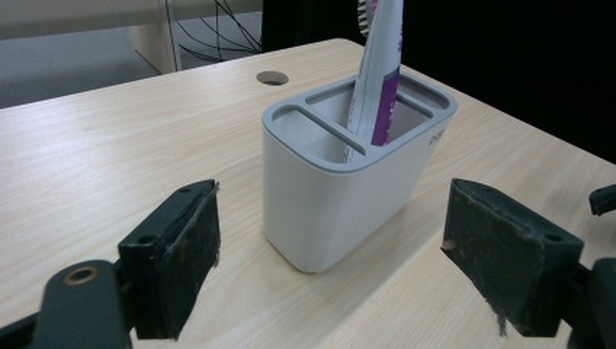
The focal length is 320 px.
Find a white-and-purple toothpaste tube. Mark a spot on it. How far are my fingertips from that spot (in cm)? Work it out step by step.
Where the fingertips would meet: pixel (335, 195), depth ≈ 11.4 cm
White-and-purple toothpaste tube: pixel (372, 102), depth ≈ 23.0 cm
Ahead = object depth - fingertip depth = 23.0 - 11.4 = 11.6 cm
Right of the fingertips ≈ 3.7 cm
Down from the fingertips ≈ -6.0 cm
Straight-line distance = √(ahead² + right² + down²) = √(11.6² + 3.7² + (-6.0)²) = 13.6 cm
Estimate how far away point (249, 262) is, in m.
0.239
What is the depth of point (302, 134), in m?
0.232
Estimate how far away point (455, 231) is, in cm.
9.3
